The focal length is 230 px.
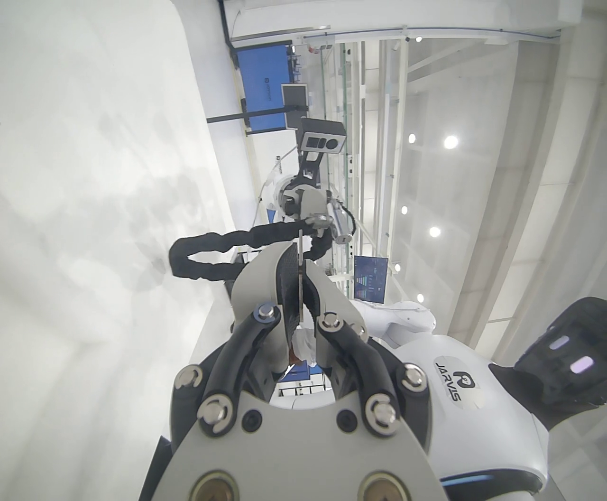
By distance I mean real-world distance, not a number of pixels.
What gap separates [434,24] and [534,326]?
4.587 m

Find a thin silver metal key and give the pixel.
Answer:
(300,242)

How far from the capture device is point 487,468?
0.276 metres

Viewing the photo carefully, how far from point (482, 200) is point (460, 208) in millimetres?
378

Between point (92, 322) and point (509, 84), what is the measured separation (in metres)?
4.637

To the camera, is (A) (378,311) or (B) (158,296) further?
(A) (378,311)

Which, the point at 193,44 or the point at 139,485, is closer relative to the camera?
the point at 139,485

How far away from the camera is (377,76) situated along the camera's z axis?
14.331ft

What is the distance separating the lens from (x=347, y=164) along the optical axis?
5237 millimetres

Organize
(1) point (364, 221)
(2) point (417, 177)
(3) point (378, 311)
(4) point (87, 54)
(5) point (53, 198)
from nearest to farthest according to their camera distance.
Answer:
(5) point (53, 198) → (4) point (87, 54) → (3) point (378, 311) → (2) point (417, 177) → (1) point (364, 221)

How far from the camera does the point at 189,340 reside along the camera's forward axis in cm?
39.3

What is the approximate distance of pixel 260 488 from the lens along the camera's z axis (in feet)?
0.146

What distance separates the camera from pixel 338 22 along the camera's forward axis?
10.124 ft

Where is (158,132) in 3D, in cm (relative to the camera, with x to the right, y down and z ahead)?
(-23.3, -21.1, 36.3)

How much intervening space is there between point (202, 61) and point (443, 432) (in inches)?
144.35

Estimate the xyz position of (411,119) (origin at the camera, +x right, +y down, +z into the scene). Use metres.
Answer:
(2.201, -2.738, 4.313)

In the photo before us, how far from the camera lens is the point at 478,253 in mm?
3668

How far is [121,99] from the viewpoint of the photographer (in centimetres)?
28.2
